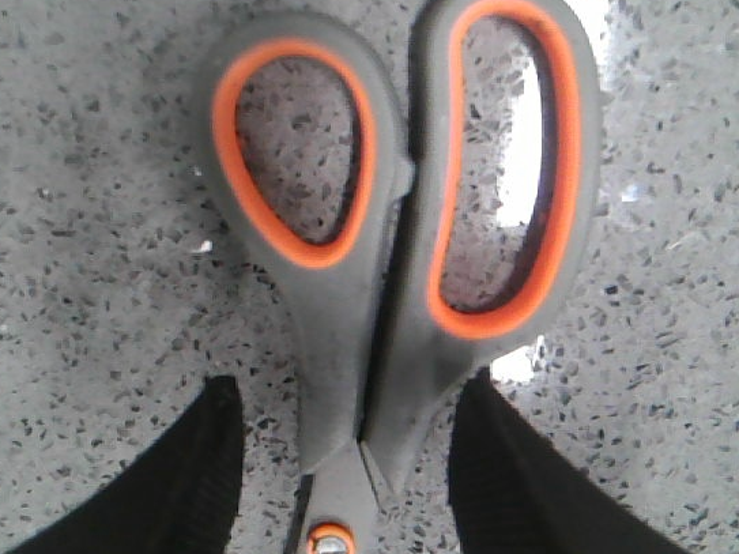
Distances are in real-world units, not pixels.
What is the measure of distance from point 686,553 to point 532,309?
0.215ft

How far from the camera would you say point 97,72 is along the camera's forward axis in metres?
0.13

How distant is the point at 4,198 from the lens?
0.454 ft

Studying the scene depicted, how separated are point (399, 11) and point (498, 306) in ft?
0.21

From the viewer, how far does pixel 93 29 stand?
130mm

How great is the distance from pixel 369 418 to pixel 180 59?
82 mm

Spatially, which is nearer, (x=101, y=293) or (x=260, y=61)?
(x=260, y=61)

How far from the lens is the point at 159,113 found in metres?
0.13

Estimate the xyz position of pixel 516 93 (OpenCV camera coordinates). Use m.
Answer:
(0.029, -0.037, 0.133)

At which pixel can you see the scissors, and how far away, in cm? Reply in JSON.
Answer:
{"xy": [391, 207], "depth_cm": 13.2}

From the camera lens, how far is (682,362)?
14.6 cm

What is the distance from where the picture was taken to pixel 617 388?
0.484ft

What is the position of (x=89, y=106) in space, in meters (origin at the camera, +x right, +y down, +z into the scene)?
(-0.057, -0.035, 0.134)

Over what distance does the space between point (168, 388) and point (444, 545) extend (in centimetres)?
7.2

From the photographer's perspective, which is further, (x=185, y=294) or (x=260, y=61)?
(x=185, y=294)

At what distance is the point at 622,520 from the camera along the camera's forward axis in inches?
3.06

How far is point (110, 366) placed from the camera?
14.7cm
